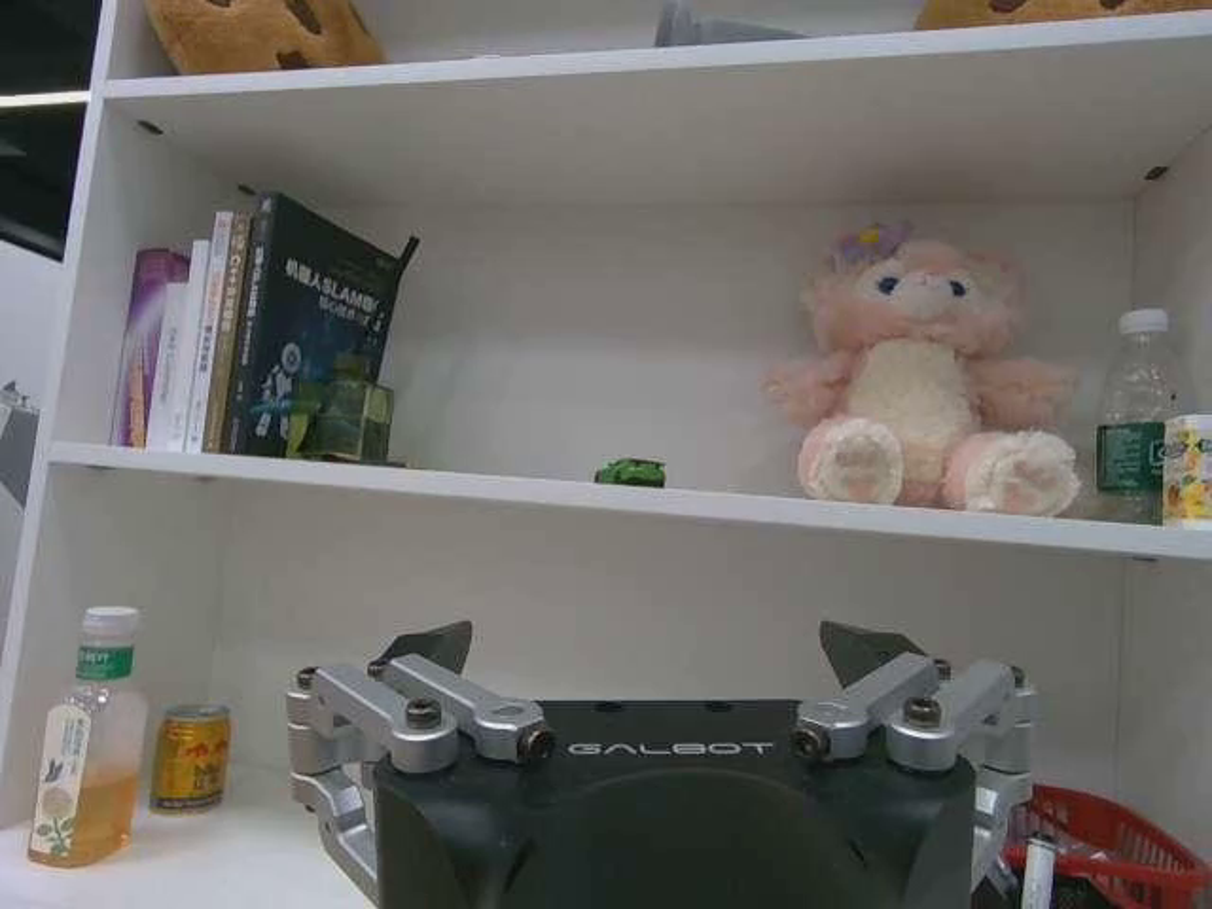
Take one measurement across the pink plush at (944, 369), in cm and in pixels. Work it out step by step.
Physical span ~ 20.1 cm
Edges: (817, 360), (1072, 379)
Apparent span = sqrt((1072 - 817)**2 + (379 - 360)**2) = 256 px
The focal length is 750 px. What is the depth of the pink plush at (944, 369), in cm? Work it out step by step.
Depth = focal length * physical span / apparent span = 750 * 20.1 / 256 = 58.9 cm
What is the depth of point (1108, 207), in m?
0.712
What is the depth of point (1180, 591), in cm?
58.0
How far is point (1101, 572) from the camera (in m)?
0.685
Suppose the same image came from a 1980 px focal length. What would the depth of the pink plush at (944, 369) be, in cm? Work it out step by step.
Depth = focal length * physical span / apparent span = 1980 * 20.1 / 256 = 155.5 cm
